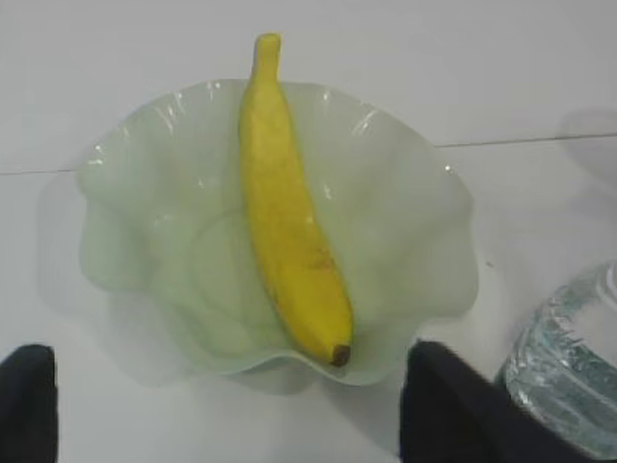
Question: Does the TCP fall short of the plate at [397, 255] after 0.7 metres along its heading?
Answer: no

Question: How far laterally do the gripper fingers have to travel to be aligned with the plate at [397, 255]? [m] A rough figure will do.
Answer: The side offset from the fingertips to the plate at [397, 255] works out to 0.10 metres right.

